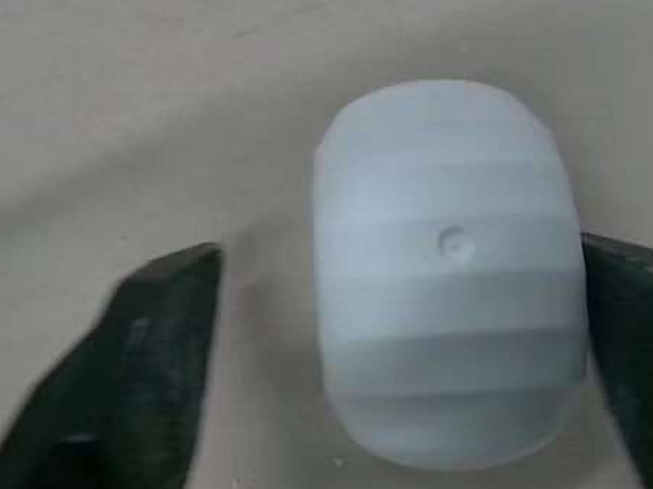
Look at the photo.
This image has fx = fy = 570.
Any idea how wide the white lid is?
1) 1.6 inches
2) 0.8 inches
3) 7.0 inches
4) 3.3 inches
1
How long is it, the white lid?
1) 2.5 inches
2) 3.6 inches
1
